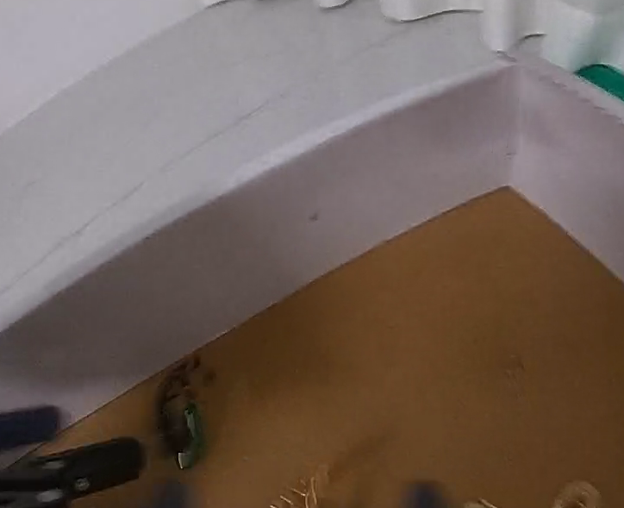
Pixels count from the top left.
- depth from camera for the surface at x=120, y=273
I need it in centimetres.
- Approx. 24.5cm.
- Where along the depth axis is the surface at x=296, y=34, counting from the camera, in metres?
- Approx. 0.632m.
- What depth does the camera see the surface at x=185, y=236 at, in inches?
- Approx. 10.0in.
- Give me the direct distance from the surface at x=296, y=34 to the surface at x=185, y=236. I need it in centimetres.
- Approx. 46.6cm.
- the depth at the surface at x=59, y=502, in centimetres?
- Approx. 13.1cm.
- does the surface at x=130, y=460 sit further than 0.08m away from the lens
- Yep.
